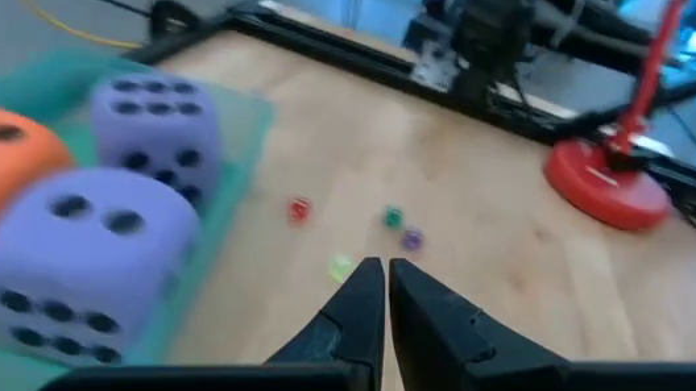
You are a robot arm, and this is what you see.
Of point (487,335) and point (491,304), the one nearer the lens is point (487,335).
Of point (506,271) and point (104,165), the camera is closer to point (104,165).
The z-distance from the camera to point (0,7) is 2.17 meters.
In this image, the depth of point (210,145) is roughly 0.29 meters.
